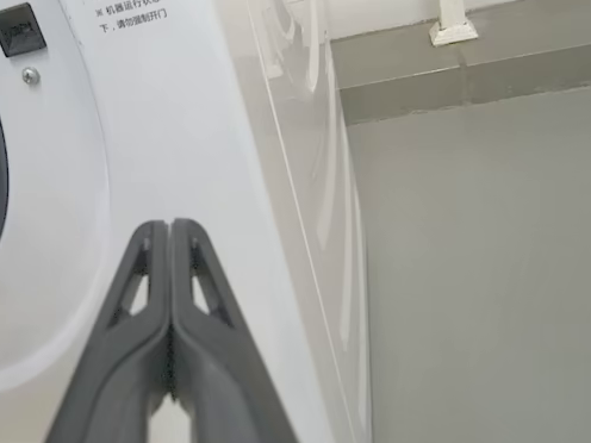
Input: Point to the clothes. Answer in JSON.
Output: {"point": null}
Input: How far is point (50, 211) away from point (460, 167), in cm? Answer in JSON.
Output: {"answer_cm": 76.2}
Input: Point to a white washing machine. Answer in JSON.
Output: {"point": [128, 108]}
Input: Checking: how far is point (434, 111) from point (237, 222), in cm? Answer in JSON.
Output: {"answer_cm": 91.4}
